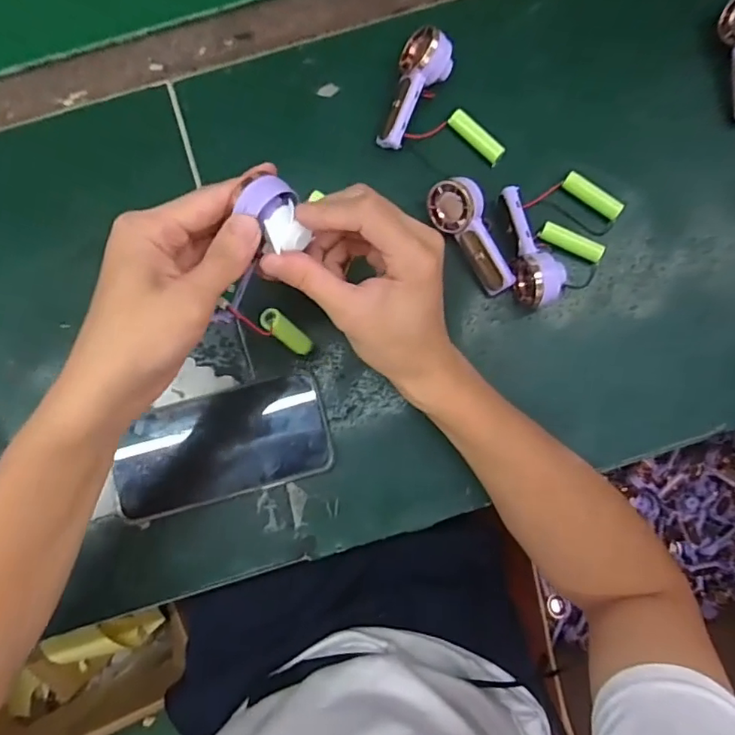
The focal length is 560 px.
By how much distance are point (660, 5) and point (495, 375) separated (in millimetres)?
326

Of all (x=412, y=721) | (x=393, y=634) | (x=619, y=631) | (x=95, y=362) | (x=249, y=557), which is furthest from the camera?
(x=393, y=634)

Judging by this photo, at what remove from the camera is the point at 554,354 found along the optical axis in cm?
43.4

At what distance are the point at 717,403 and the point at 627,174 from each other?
19.5 centimetres

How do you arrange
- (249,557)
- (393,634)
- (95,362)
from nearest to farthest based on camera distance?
(95,362)
(249,557)
(393,634)

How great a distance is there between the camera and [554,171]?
0.442 metres

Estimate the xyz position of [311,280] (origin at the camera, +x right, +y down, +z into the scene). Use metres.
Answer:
(-0.030, -0.048, 0.312)

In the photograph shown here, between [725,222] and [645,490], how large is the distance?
0.601 meters

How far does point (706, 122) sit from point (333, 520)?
1.399 feet

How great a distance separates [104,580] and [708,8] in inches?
25.90

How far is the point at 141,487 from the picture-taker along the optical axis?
1.403ft

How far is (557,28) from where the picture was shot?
0.451 m

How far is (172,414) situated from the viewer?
1.427ft

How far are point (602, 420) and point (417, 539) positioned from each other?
21.2 cm

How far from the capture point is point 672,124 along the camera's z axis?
0.437m

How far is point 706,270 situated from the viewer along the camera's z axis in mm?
441

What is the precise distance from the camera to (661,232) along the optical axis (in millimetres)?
435

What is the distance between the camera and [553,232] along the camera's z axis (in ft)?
1.393

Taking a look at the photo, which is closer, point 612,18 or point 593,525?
point 593,525

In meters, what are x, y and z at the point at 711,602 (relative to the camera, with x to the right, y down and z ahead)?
(0.578, 0.395, 0.917)

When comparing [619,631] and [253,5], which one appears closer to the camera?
[619,631]

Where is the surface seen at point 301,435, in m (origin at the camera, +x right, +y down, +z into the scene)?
(-0.049, 0.052, 0.423)

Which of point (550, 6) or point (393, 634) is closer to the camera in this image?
point (550, 6)
